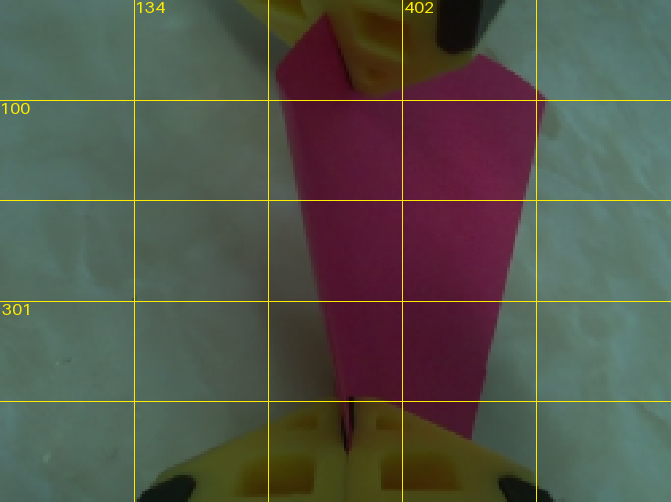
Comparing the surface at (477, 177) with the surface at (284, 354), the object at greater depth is the surface at (477, 177).
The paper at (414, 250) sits 12.1cm from the camera.
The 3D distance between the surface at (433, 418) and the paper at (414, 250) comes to 4.0cm.
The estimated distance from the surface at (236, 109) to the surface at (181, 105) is 1.4cm.
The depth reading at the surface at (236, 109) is 12.6cm.
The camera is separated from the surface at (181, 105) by 12.1cm.
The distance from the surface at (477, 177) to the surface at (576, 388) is 6.7cm.
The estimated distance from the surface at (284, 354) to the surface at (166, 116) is 6.5cm.
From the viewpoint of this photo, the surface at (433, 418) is 11.2cm away.
